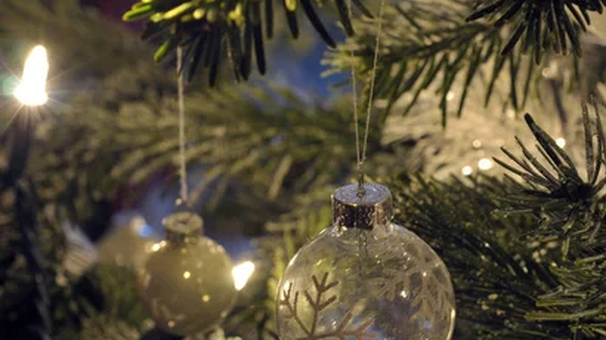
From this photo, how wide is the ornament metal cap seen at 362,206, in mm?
17 mm
